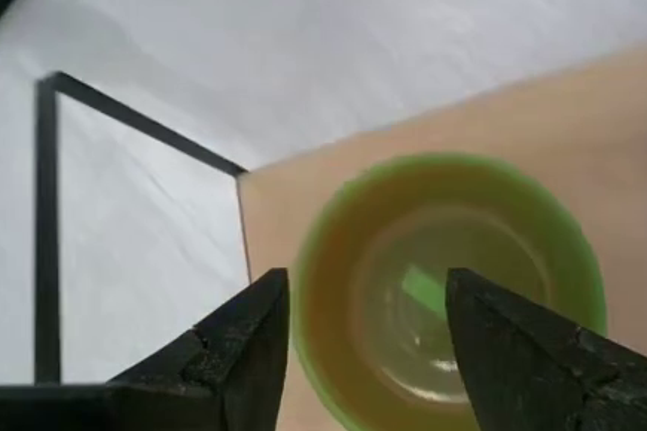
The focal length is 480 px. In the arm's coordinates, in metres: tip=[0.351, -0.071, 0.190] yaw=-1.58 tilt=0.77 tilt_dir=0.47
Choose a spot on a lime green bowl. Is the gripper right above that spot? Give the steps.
Lime green bowl: pixel (436, 211)
Going straight down, the gripper lands at: (479, 335)
Error right in the image ≈ 0.000 m
Error up in the image ≈ 0.045 m
Image right, in the arm's axes = (cos(yaw), sin(yaw)) = (cos(-1.58), sin(-1.58)) = (-0.009, -1.000)
Image up, in the arm's axes = (-sin(yaw), cos(yaw)) = (1.000, -0.009)
Move = error right × image right + error up × image up = 0.000 × (-0.009, -1.000) + 0.045 × (1.000, -0.009) = (0.045, 0.000) m
New position = tip + move = (0.351, -0.071) + (0.045, 0.000) = (0.396, -0.071) m
Distance to move = √(0.045² + 0.000²) = 0.045 m
Lined up (within 0.02 m)? 0.045 ≥ 0.02, so no
